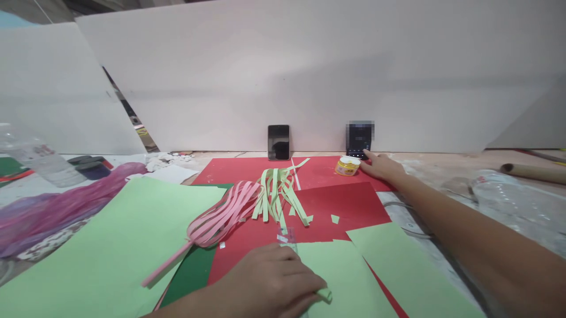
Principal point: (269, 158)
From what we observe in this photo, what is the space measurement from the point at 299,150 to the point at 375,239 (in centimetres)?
40.4

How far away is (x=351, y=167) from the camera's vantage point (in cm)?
38.2

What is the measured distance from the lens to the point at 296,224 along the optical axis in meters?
0.268

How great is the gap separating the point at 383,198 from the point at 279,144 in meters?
0.337

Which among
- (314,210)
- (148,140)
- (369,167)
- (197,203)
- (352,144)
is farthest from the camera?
(148,140)

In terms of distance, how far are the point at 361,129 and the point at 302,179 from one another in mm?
301

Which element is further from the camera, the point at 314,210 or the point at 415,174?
the point at 415,174

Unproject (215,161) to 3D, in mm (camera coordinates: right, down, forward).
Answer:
(-200, 15, 516)

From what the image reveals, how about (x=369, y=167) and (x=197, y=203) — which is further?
(x=369, y=167)

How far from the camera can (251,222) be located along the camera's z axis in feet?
0.904

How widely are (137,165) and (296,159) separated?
500 millimetres

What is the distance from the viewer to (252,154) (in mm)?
555

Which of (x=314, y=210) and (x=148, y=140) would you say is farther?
(x=148, y=140)

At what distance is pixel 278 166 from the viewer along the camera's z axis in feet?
1.559

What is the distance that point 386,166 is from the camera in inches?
14.52

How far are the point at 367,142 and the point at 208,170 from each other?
1.768ft

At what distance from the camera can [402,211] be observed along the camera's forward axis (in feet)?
0.950

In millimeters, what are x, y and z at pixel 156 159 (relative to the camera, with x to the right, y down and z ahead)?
(-399, 7, 491)

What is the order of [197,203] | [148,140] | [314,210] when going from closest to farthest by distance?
[314,210], [197,203], [148,140]

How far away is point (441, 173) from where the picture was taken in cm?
39.8

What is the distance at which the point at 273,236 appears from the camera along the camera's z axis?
24.9 cm

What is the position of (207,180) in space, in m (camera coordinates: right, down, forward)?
(-0.183, 0.088, 0.408)

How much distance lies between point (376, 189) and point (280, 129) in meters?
0.355
